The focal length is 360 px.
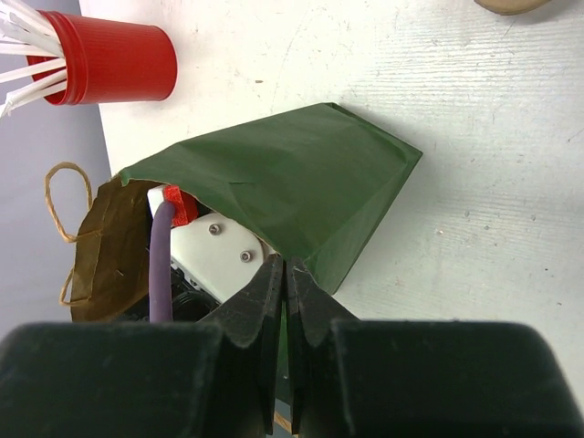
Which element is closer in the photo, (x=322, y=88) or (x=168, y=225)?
(x=168, y=225)

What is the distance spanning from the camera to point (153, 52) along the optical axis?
0.49 meters

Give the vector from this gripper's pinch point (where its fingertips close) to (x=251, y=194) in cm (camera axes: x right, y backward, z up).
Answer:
(-1.6, -2.5, 3.0)

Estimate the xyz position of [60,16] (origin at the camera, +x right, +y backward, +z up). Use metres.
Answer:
(-0.265, -0.410, 0.232)

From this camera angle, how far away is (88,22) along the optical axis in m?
0.43

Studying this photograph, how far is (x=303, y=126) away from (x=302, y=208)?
4.89 inches

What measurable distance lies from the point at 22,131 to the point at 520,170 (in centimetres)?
75.1

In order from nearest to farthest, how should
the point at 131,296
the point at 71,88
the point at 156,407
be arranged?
the point at 156,407
the point at 131,296
the point at 71,88

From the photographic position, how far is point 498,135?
1.010ft

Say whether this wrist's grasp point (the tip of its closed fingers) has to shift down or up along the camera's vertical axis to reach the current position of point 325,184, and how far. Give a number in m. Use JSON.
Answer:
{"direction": "up", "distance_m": 0.039}

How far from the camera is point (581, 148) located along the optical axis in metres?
0.28

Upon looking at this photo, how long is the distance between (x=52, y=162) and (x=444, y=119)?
684 millimetres

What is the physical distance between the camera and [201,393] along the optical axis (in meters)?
0.04

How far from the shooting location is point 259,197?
17.5cm

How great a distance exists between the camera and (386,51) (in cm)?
34.3

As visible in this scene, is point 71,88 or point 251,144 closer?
point 251,144

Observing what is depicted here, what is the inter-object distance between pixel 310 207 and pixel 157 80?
1.364 feet

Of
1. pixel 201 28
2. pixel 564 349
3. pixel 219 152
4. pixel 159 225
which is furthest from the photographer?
pixel 201 28

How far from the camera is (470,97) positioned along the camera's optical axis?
0.31 metres

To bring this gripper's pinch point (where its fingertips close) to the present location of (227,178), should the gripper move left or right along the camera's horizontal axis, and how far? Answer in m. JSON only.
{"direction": "left", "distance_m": 0.028}

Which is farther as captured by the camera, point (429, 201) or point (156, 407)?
point (429, 201)

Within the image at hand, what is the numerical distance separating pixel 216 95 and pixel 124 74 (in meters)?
0.12

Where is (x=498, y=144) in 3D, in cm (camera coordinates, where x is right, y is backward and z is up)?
(18.1, -31.0, 6.4)

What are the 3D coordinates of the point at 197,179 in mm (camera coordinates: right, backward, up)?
(-43, -168, 18)

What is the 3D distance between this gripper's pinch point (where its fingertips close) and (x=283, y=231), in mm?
19

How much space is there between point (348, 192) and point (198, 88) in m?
0.36

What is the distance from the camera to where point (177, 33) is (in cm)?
49.8
